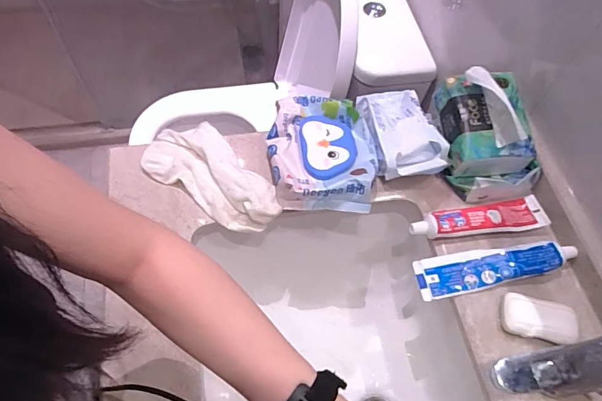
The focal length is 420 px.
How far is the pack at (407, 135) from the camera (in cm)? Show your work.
Opposite edges: (390, 91), (419, 175)
True span ≈ 12.2 cm
Span in the image = √((419 − 390)² + (175 − 91)²) = 89 px
Depth = focal length × true span / span in the image = 420 × 12.2 / 89 = 57.6 cm
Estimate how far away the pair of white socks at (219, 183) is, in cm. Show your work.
Opposite edges: (158, 134), (266, 226)
True span ≈ 18.8 cm
Span in the image = √((266 − 158)² + (226 − 134)²) = 142 px
Depth = focal length × true span / span in the image = 420 × 18.8 / 142 = 55.6 cm
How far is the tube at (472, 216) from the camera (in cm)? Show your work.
Opposite edges: (410, 233), (544, 210)
True span ≈ 17.4 cm
Span in the image = √((544 − 410)² + (233 − 210)²) = 136 px
Depth = focal length × true span / span in the image = 420 × 17.4 / 136 = 53.7 cm
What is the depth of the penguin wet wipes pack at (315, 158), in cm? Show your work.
Opposite edges: (305, 88), (305, 210)
True span ≈ 16.0 cm
Span in the image = 210 − 88 = 122 px
Depth = focal length × true span / span in the image = 420 × 16.0 / 122 = 55.1 cm
